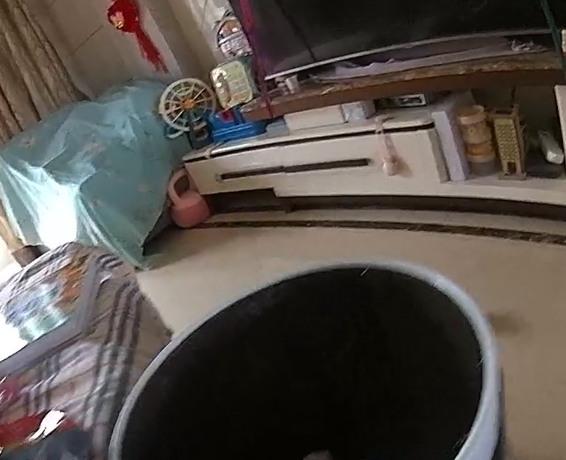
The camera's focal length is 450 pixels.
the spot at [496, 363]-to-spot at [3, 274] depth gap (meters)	2.16
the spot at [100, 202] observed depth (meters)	1.73
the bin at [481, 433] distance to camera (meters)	0.14
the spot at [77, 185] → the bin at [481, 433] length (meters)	1.82
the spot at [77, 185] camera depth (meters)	1.70
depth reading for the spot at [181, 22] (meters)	1.98
